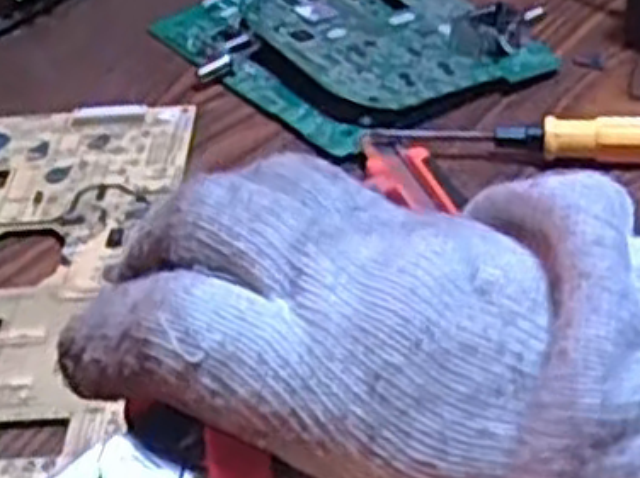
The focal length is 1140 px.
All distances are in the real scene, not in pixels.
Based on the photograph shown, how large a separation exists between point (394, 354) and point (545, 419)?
2.9cm

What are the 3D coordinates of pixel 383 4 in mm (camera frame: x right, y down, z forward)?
(37, -135, 647)

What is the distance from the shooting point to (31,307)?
1.565ft

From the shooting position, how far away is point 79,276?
1.596 feet

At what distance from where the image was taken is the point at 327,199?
24.5 centimetres

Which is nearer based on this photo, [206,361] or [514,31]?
[206,361]

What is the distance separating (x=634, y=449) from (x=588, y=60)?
16.27 inches

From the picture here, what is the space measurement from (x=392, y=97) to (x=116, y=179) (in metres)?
0.139

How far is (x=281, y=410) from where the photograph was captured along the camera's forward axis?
8.47 inches

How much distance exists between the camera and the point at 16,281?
49.2cm

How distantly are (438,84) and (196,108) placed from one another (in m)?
0.124

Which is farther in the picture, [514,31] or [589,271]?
[514,31]

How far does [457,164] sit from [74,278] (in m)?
0.182

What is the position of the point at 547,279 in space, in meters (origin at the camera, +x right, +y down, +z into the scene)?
(0.044, 0.008, 0.222)

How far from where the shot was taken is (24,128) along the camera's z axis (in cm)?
58.3

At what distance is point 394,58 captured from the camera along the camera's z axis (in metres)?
0.584

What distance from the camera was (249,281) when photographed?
0.230 m

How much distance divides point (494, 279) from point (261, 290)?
4.6 cm

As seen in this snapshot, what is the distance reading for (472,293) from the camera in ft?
0.723

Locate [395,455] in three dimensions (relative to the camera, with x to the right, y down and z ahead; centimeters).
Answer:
(1.4, 3.9, 21.2)
